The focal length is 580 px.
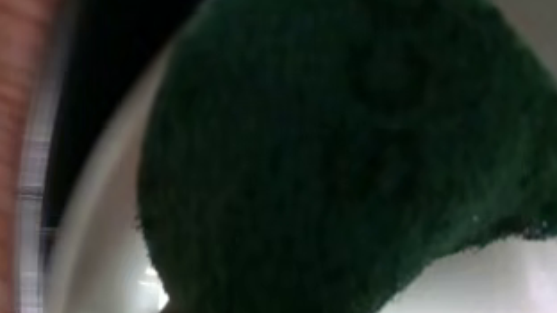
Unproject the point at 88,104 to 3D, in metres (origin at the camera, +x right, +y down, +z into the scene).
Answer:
(-0.034, -0.009, 0.102)

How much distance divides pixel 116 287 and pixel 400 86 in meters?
0.068

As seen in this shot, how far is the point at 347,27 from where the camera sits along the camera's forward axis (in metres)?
0.069

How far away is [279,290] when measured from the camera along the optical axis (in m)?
0.069

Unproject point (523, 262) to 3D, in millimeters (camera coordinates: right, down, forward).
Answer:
(44, 19, 110)

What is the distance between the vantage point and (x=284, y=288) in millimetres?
69

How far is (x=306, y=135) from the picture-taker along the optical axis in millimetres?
68

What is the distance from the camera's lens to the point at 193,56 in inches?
2.77

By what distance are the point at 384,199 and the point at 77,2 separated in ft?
0.206

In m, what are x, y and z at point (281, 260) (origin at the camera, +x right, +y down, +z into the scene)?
(0.000, 0.012, 0.069)

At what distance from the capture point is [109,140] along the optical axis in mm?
102

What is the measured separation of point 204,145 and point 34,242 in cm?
6.1

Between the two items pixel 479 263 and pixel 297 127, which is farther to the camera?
pixel 479 263

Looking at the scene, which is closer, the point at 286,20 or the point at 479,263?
the point at 286,20

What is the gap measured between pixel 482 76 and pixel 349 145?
20mm

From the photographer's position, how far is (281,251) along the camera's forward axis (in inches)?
2.70

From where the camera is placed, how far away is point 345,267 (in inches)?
2.74

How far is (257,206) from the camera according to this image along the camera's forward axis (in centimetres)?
6.8

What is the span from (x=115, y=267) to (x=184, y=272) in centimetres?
4.2

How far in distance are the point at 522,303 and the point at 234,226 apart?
0.070 meters

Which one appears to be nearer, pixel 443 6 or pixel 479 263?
pixel 443 6
